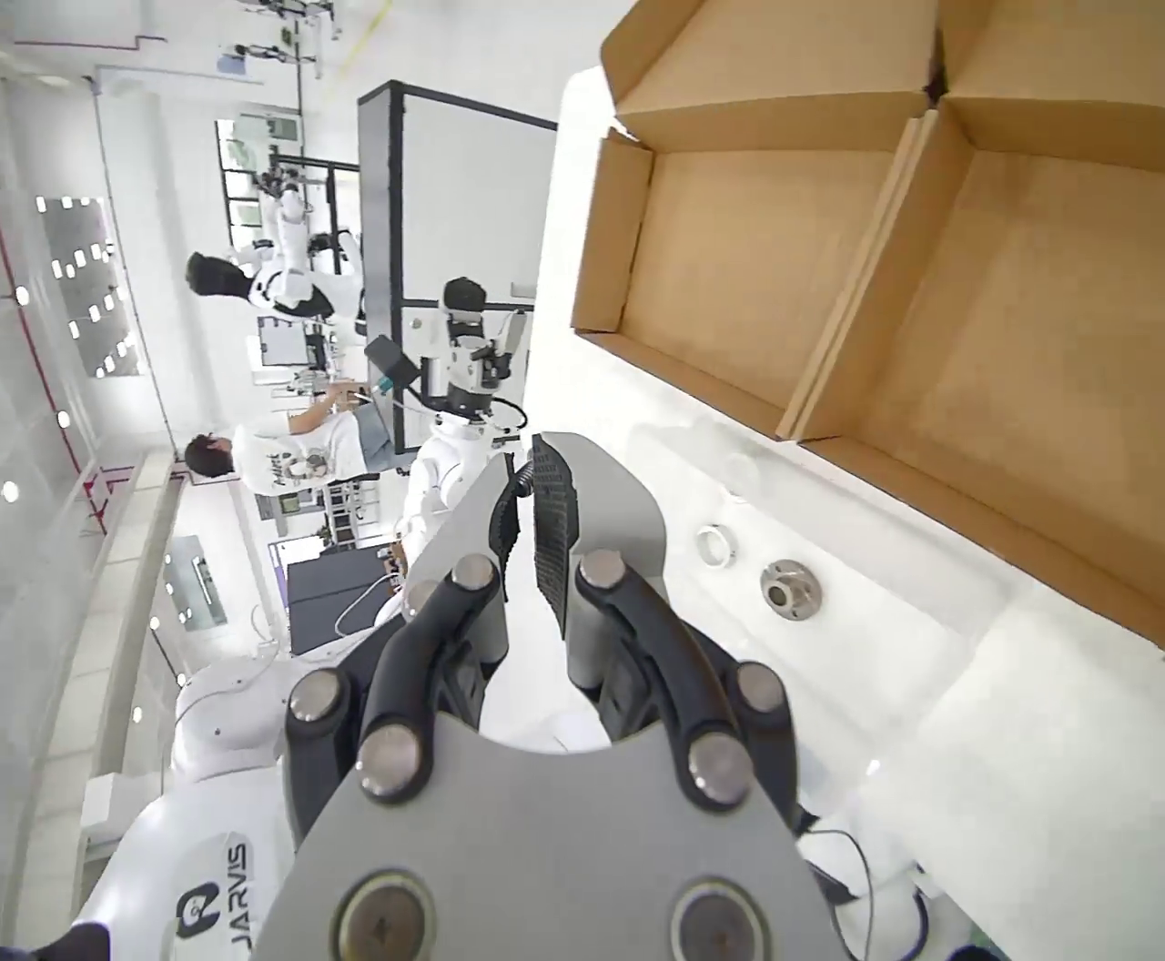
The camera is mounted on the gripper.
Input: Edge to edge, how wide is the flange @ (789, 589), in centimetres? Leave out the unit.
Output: 5.7
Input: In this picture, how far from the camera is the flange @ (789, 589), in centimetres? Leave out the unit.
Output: 38.5
